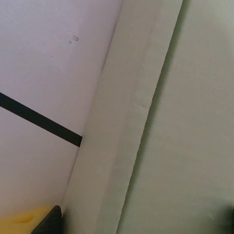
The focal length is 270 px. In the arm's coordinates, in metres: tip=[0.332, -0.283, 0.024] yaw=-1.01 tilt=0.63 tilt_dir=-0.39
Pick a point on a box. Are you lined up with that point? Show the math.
Box: pixel (230, 127)
Where the gripper would land, going straight down: (146, 218)
Offset right in the picture ≈ 0.025 m
Offset up in the picture ≈ 0.033 m
Picture right, in the arm's axes = (cos(yaw), sin(yaw)) = (cos(-1.01), sin(-1.01)) = (0.532, -0.847)
Picture up, in the arm's axes = (-sin(yaw), cos(yaw)) = (0.847, 0.532)
Move = offset right × picture right + offset up × picture up = 0.025 × (0.532, -0.847) + 0.033 × (0.847, 0.532) = (0.041, -0.004) m
Goal = tip + move = (0.332, -0.283) + (0.041, -0.004) = (0.373, -0.287) m
Distance to move = √(0.041² + (-0.004)²) = 0.041 m
Lined up (within 0.02 m)? 0.041 ≥ 0.02, so no
